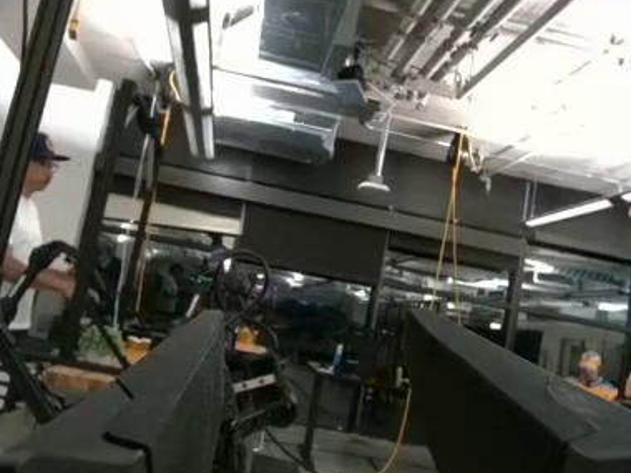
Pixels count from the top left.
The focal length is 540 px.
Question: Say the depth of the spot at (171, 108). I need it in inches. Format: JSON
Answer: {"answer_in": 180.0}

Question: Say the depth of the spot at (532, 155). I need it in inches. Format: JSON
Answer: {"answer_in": 184.9}

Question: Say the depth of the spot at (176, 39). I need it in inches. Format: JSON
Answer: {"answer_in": 104.2}

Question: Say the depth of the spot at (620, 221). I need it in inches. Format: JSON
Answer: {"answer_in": 202.2}

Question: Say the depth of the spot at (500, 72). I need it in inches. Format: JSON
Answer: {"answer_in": 144.3}

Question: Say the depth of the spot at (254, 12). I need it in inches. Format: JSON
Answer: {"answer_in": 120.7}

